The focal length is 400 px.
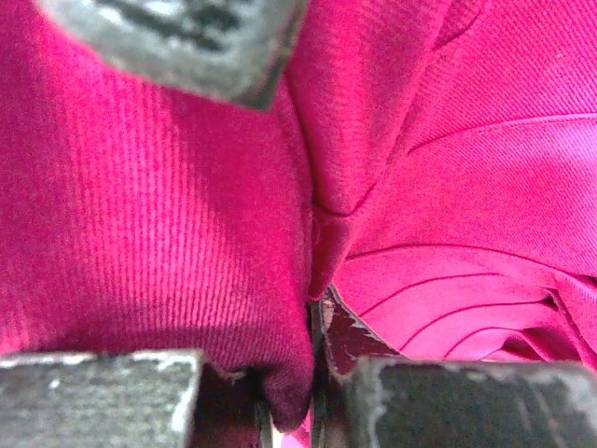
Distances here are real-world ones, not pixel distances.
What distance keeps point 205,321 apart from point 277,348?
1.5 centimetres

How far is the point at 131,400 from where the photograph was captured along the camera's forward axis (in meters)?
0.031

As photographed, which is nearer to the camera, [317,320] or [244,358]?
[244,358]

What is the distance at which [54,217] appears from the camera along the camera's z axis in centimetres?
5.0

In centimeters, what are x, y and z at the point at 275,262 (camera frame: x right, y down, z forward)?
(-0.4, 0.7, 7.0)

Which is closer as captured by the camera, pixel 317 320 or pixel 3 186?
pixel 3 186

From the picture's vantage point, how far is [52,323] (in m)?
0.053

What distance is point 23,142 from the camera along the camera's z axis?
4.7 cm

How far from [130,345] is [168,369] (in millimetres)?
30

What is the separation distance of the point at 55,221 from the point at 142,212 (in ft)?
0.034

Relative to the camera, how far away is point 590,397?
1.24 inches

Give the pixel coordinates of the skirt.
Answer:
[505,186]

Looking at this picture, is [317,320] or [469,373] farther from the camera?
[317,320]

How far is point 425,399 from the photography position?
1.22 inches

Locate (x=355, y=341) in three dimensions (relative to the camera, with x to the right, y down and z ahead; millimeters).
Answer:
(12, 24, 82)

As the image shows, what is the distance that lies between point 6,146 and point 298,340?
0.171ft

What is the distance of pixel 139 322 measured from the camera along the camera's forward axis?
0.058m

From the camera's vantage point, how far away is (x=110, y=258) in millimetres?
54
